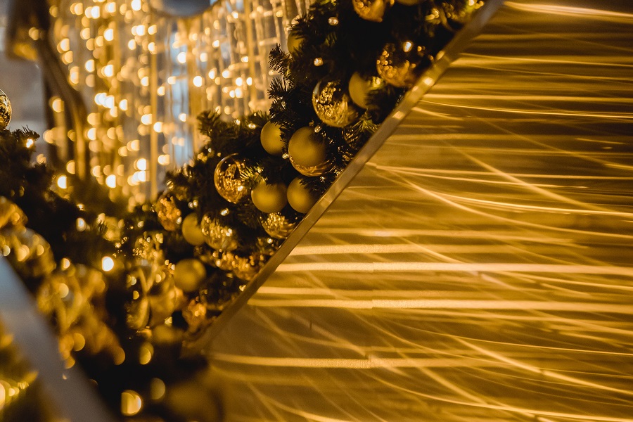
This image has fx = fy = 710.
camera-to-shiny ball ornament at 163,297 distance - 1.22 m
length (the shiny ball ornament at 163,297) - 0.10 m
